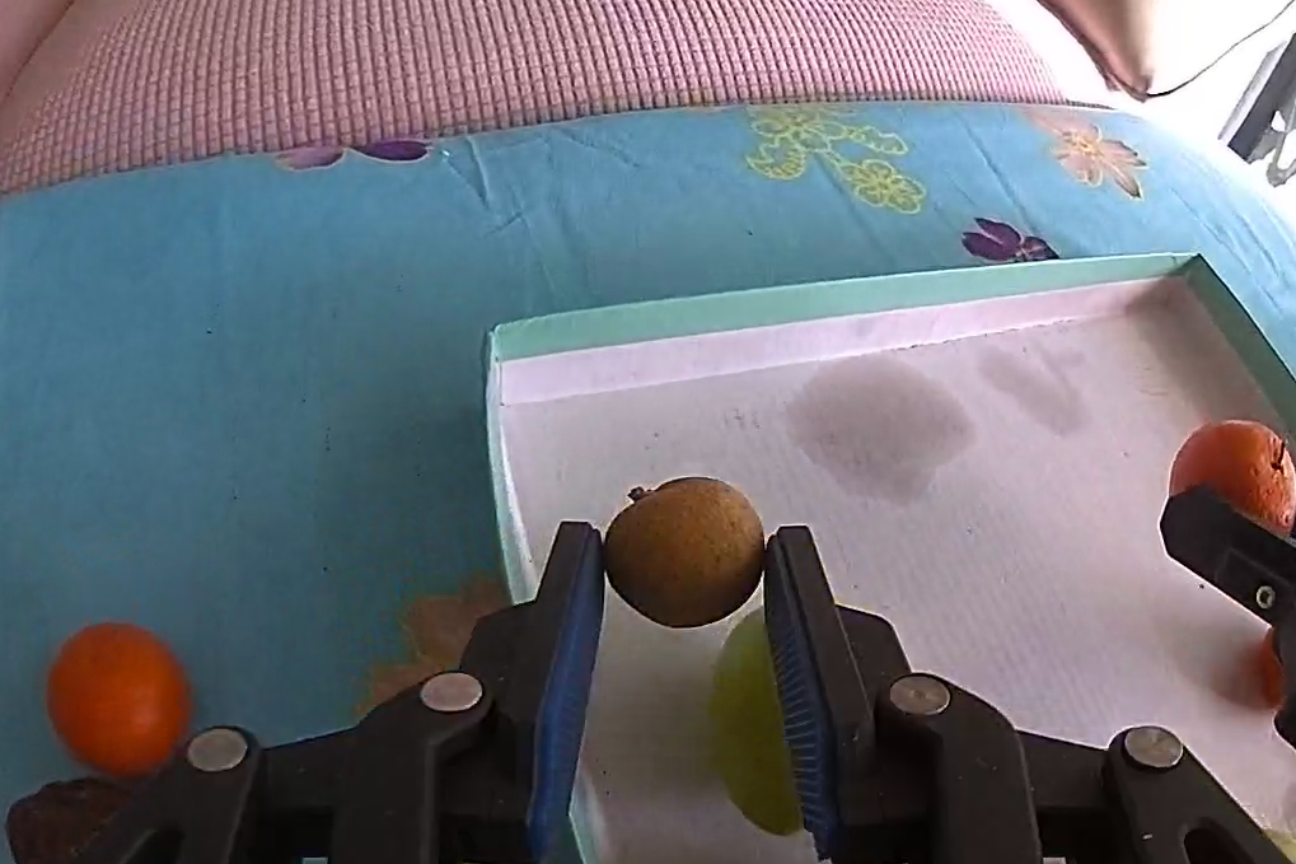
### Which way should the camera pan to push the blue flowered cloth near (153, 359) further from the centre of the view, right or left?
Right

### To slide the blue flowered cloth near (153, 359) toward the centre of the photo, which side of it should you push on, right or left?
Left

